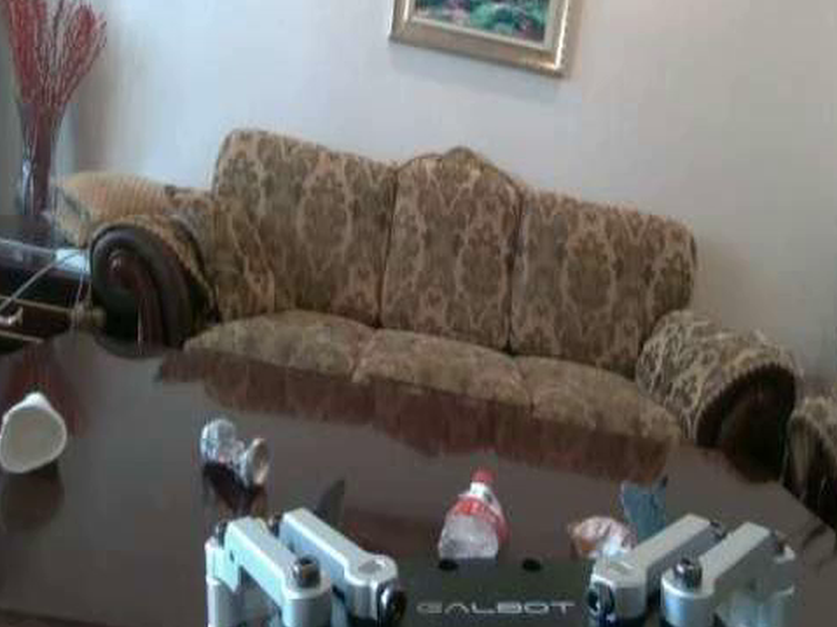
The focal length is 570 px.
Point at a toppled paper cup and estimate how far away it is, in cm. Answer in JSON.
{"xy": [32, 430], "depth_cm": 78.3}
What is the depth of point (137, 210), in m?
2.179
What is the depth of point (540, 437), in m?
1.302
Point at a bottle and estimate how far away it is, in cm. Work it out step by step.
Location: (474, 530)
Edges: (448, 514), (502, 514)
Apparent size = 502 - 448 = 54 px
True size ≈ 7.7 cm
Distance = focal length × true size / apparent size = 570 × 7.7 / 54 = 81.3 cm
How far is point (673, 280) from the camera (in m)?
2.390
